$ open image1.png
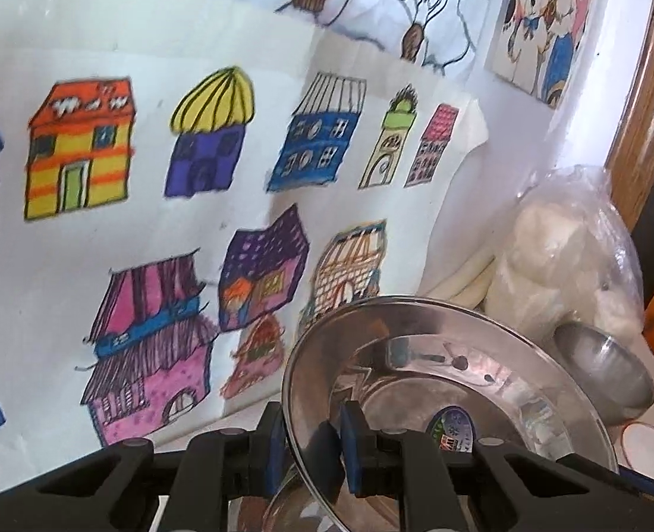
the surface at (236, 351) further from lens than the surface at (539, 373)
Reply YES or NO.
YES
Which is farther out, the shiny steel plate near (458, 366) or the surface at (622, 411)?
surface at (622, 411)
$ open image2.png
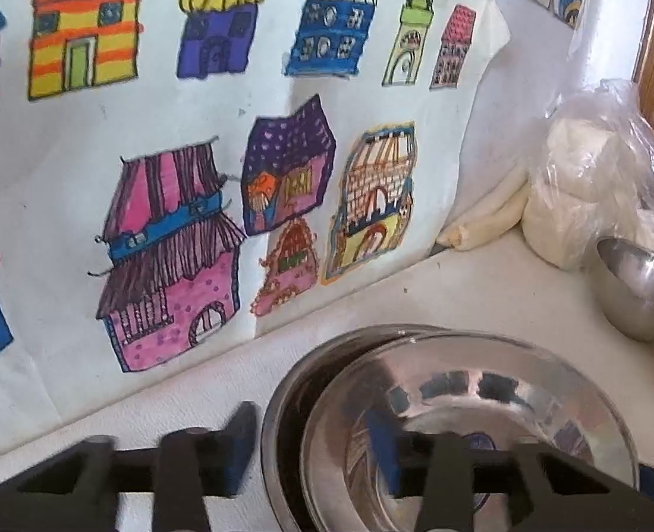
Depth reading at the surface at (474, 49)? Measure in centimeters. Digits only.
28.3
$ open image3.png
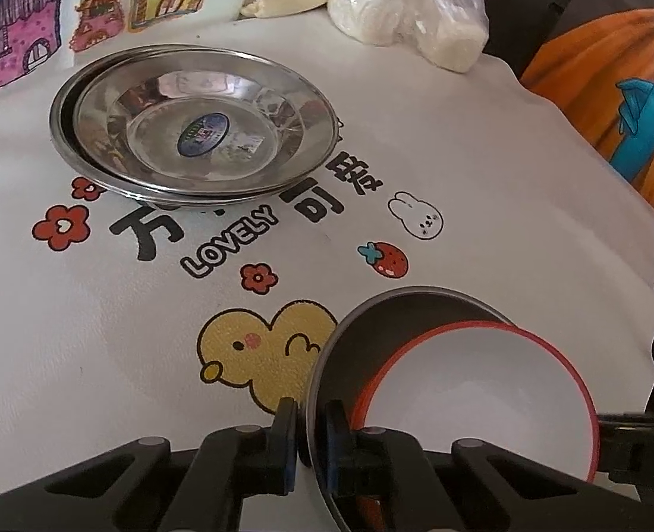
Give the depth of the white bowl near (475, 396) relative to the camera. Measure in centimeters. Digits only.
14.4
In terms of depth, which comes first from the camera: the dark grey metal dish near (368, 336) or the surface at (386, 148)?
dark grey metal dish near (368, 336)
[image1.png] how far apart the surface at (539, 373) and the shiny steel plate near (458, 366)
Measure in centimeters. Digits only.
4.3
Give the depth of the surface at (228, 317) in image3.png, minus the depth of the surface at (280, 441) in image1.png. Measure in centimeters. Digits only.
9.2
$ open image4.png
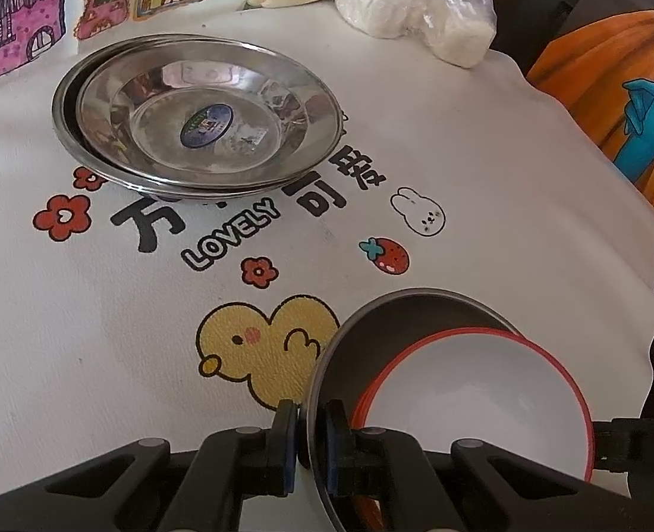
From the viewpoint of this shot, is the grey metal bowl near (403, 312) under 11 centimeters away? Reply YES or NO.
NO
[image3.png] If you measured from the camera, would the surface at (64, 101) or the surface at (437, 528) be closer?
surface at (437, 528)
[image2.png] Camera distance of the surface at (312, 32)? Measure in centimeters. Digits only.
18.3
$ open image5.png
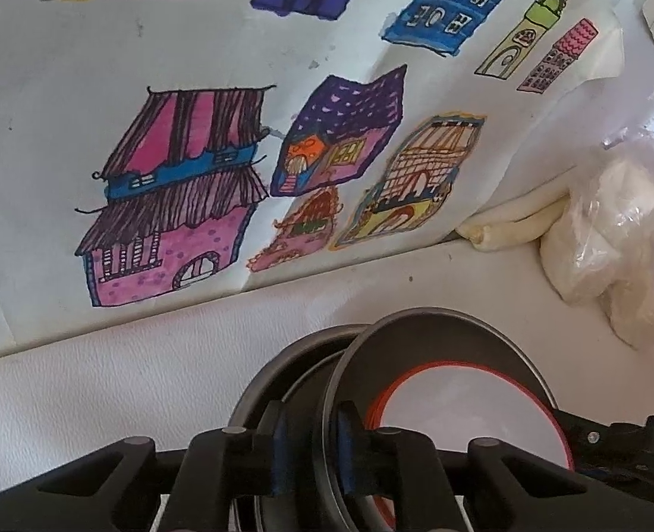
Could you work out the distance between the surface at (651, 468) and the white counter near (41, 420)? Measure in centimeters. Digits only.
24.2
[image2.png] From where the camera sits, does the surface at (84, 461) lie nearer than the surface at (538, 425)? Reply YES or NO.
YES
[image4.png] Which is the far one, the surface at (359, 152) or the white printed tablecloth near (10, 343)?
surface at (359, 152)
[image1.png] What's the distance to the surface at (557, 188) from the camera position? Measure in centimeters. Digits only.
42.4
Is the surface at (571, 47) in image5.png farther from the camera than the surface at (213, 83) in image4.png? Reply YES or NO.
NO
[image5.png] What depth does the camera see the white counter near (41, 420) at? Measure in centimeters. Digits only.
14.7
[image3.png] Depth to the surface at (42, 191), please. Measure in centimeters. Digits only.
20.8
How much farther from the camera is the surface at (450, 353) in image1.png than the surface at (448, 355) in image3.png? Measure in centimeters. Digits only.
6.2
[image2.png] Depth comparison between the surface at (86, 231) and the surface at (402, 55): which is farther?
surface at (402, 55)
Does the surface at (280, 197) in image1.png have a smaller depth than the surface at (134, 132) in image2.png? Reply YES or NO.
NO
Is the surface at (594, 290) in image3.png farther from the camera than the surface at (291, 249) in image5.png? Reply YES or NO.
YES
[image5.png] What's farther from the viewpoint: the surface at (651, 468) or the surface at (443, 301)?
surface at (443, 301)
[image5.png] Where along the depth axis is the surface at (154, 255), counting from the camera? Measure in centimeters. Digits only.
17.8
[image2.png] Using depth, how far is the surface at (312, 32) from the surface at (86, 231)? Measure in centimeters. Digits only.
13.0
